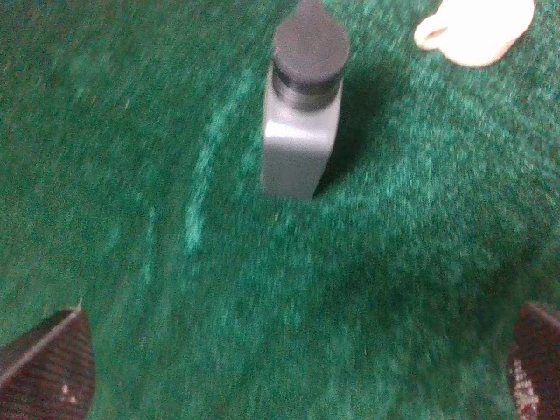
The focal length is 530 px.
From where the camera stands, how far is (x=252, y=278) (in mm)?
281

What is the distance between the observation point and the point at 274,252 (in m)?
0.29

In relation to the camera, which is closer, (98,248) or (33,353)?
(33,353)

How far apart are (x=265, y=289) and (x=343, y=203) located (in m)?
0.07

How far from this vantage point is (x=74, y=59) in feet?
1.05

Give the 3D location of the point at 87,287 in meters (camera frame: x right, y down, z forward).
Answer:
(-0.100, 0.038, 0.272)

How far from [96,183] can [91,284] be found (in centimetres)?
5.7

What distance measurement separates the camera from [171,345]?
0.872 ft

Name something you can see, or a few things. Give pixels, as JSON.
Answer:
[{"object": "bottle", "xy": [299, 141]}]

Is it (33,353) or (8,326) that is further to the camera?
(8,326)

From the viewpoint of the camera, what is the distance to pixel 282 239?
290 mm

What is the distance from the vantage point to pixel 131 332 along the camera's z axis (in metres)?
0.27

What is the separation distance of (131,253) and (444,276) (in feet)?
0.55

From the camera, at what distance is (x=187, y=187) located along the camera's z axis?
29.7 cm

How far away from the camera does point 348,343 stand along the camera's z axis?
10.74 inches

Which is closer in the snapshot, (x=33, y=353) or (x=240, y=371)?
(x=33, y=353)

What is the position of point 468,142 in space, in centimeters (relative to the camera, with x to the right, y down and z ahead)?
(10.9, -4.1, 31.7)

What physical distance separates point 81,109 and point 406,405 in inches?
9.41
